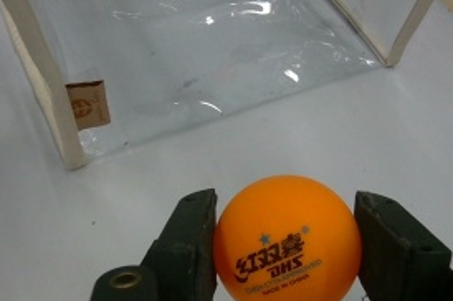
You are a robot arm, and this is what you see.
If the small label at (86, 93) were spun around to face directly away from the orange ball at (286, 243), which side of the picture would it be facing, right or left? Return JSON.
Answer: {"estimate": "left"}
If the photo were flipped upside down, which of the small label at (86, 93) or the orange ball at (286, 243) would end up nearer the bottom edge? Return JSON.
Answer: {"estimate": "the small label"}
